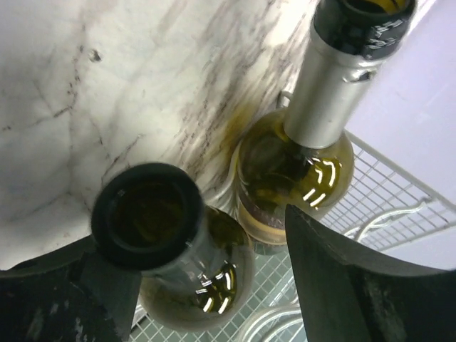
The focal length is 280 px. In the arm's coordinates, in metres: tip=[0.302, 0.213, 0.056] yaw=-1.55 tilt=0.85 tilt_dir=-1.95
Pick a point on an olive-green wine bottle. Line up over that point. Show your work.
Olive-green wine bottle: pixel (295, 160)
Spot straight below the gripper: (168, 162)
Gap right in the picture ≈ 0.046 m
Gap up in the picture ≈ 0.008 m
Picture right, in the arm's axes = (cos(yaw), sin(yaw)) = (cos(-1.55), sin(-1.55)) = (0.021, -1.000)
Picture up, in the arm's axes = (-sin(yaw), cos(yaw)) = (1.000, 0.021)
Move = gap right × picture right + gap up × picture up = 0.046 × (0.021, -1.000) + 0.008 × (1.000, 0.021) = (0.009, -0.046) m
Goal = tip + move = (0.302, 0.213) + (0.009, -0.046) = (0.311, 0.167) m
Length of the move = √(0.009² + (-0.046)²) = 0.047 m
Lined up already (within 0.02 m)? 0.047 ≥ 0.02, so no
